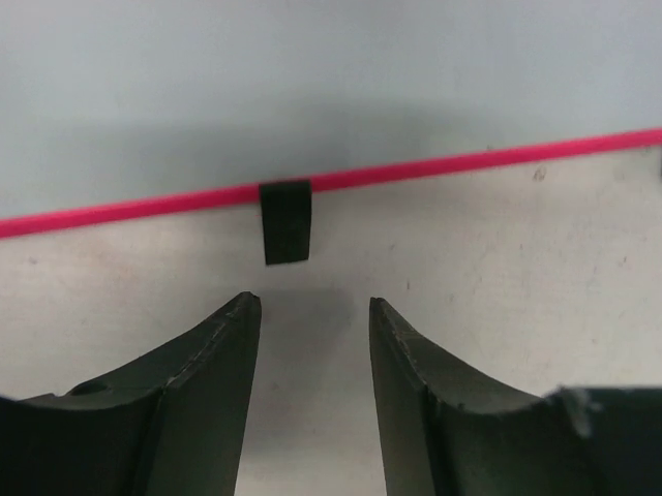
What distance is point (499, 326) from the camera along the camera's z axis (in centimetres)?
17.3

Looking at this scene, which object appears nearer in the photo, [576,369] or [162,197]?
[162,197]

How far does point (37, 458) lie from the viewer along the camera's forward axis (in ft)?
0.145

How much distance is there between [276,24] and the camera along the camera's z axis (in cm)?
13.5

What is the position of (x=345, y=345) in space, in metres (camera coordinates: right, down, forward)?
(0.005, 0.036, 0.163)

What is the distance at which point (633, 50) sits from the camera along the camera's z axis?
0.155m

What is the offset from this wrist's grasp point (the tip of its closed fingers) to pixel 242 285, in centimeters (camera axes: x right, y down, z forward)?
(-2.3, -0.6, 0.3)

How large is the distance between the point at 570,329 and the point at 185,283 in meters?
0.149

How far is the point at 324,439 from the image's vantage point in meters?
0.172

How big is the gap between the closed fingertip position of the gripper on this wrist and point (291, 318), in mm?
13

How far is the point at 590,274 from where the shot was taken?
174mm

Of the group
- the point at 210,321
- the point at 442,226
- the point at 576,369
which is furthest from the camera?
the point at 576,369

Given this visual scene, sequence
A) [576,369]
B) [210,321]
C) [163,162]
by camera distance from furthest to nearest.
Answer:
[576,369], [163,162], [210,321]

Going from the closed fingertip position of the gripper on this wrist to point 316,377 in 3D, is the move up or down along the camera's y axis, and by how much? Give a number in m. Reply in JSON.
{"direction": "down", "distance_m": 0.029}

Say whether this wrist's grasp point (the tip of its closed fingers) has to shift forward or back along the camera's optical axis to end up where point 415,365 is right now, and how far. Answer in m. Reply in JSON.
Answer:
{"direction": "back", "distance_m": 0.063}

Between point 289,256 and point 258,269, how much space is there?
0.013 metres

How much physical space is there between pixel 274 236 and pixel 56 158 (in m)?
0.069

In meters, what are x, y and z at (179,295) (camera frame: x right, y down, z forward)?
(-0.051, 0.016, 0.149)

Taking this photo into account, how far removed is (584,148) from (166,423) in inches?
6.36

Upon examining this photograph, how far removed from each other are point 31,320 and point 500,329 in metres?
0.166

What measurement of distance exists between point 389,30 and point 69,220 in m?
0.116

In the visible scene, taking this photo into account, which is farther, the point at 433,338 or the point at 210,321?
the point at 433,338

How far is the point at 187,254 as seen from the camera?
5.75 inches

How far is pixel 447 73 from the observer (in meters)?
0.147

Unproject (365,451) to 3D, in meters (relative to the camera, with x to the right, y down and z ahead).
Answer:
(0.014, 0.081, 0.176)

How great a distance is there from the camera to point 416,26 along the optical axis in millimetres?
141

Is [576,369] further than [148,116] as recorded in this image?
Yes
